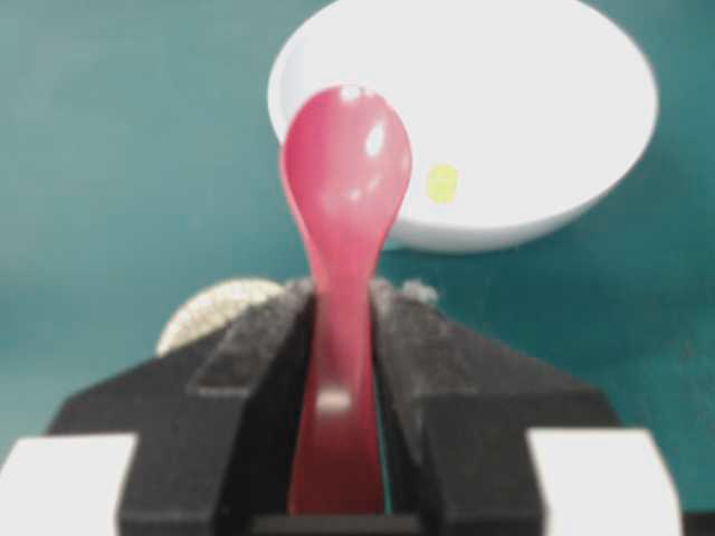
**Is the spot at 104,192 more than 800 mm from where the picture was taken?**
No.

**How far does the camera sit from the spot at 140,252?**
About 323 mm.

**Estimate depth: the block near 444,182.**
About 313 mm.

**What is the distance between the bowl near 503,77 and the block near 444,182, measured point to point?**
About 77 mm.

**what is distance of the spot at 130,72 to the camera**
About 404 mm.

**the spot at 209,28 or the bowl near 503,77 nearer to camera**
The bowl near 503,77.

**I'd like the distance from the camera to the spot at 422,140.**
About 353 mm.

